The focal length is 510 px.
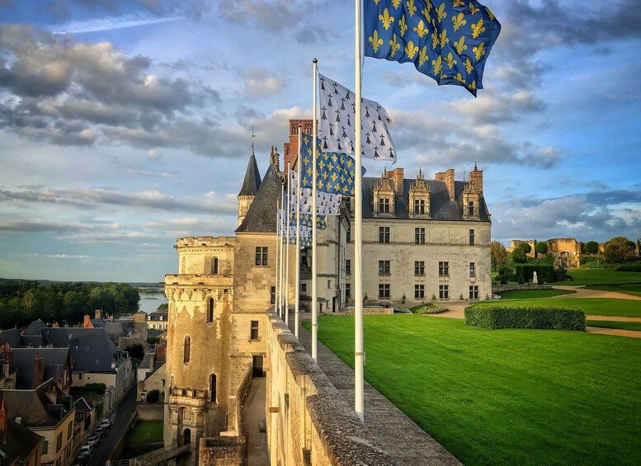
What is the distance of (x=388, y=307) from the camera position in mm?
40594

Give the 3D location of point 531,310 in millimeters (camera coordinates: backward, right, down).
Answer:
(-23422, 9709, 3565)

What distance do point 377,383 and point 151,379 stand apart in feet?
146

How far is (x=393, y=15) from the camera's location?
7320 mm

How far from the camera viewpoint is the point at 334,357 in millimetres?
16828

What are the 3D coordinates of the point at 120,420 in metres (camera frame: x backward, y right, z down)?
(-50.88, -20.02, 18.70)

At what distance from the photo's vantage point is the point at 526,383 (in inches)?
499

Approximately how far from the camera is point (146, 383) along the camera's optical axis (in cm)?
5178

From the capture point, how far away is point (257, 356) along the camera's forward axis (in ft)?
107

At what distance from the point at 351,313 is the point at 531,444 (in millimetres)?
29486

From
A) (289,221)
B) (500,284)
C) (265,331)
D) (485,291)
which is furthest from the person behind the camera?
(500,284)

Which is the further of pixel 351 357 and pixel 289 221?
pixel 289 221

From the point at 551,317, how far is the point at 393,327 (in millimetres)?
7581

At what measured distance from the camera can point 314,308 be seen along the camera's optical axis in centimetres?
1236

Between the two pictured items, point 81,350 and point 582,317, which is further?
point 81,350

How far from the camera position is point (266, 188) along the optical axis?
33.6 m

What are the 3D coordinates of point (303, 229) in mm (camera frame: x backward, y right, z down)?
(-21297, -724, -138)

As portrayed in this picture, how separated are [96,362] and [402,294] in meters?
36.3

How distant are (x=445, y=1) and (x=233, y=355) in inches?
1106

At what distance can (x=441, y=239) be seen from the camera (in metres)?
49.7

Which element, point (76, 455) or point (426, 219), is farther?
point (426, 219)

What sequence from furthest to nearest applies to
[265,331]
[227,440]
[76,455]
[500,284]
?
[500,284], [76,455], [265,331], [227,440]

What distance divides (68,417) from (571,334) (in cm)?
3509
